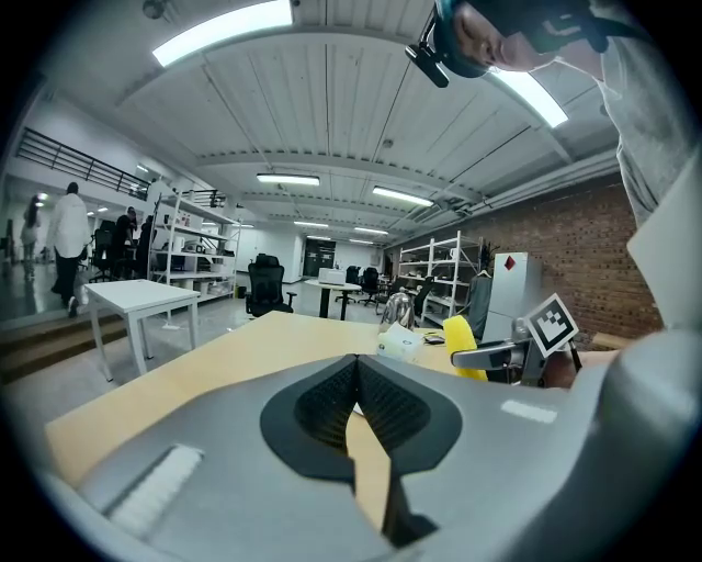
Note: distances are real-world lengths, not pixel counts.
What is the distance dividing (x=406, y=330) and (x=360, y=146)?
8.532 feet

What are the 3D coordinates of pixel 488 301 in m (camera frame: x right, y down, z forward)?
(2.094, 0.398, 2.094)

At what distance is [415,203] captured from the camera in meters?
3.802

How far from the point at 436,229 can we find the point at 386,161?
284.6cm

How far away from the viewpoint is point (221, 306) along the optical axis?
2856mm

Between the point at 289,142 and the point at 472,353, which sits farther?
the point at 289,142

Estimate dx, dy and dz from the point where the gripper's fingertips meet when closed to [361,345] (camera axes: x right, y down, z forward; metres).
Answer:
(0.030, 0.225, 0.517)

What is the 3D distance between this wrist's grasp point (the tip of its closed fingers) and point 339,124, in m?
2.536

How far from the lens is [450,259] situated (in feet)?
10.431

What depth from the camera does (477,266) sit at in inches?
109.69

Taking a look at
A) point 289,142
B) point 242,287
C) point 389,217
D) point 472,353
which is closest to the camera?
point 472,353

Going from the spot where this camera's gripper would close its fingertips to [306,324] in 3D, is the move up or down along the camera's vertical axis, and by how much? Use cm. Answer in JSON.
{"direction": "down", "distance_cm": 19.0}

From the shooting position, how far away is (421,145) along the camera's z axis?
1.857 meters

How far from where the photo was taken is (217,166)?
2447 millimetres

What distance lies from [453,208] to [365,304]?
10.884 feet

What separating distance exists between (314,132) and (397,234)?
365.1cm

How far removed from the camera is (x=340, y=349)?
0.575 meters

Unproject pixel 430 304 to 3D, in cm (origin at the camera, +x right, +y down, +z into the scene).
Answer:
(217.1, 80.6, 427.2)

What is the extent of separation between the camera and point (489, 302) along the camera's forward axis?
6.781 ft

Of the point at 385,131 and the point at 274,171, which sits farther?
the point at 274,171

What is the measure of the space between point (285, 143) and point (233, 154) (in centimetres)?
111.5

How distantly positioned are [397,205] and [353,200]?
3.835 feet

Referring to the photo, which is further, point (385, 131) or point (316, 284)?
point (316, 284)

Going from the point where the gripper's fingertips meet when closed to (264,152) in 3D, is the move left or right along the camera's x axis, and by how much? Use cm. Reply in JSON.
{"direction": "left", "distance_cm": 148.4}

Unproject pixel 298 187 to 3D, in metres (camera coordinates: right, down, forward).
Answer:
(-1.256, -2.102, 3.569)

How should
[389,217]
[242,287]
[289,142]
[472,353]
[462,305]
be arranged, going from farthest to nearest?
[389,217] > [242,287] > [462,305] > [289,142] > [472,353]

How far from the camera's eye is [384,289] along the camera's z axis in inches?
189.79
